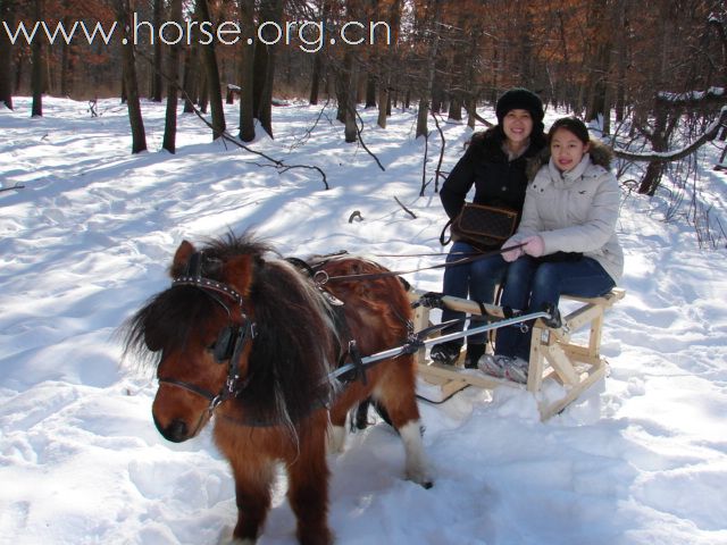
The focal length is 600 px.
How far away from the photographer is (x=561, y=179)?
3494 mm

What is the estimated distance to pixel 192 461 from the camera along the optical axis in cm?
293

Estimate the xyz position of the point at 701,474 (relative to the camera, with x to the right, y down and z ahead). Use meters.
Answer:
(1.55, 0.93, 2.78)

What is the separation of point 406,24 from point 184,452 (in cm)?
527

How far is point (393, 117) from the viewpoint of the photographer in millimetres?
24875

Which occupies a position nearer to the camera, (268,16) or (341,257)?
(341,257)

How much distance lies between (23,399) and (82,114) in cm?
2142

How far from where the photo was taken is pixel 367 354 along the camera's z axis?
8.61 feet

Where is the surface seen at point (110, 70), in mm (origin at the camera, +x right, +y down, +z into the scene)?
(-18869, -15053, 45156)

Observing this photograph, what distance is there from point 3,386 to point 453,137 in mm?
15398

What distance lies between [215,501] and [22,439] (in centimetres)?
107

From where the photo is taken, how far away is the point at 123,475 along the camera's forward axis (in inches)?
108

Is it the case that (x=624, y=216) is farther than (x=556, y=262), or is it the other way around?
(x=624, y=216)

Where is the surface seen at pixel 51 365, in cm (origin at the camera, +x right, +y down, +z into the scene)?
(-196, 58, 380)

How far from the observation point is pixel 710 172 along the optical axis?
1438 cm

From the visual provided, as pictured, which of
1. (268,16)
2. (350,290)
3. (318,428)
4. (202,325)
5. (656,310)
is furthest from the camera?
(656,310)

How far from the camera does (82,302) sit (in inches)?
193

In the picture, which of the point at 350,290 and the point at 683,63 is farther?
the point at 683,63

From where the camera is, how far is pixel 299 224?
755 cm

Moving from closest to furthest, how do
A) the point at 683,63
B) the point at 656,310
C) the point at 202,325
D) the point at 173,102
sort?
1. the point at 202,325
2. the point at 656,310
3. the point at 683,63
4. the point at 173,102

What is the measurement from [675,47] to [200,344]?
693cm

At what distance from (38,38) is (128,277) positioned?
53.5 feet

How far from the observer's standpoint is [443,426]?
11.2 ft
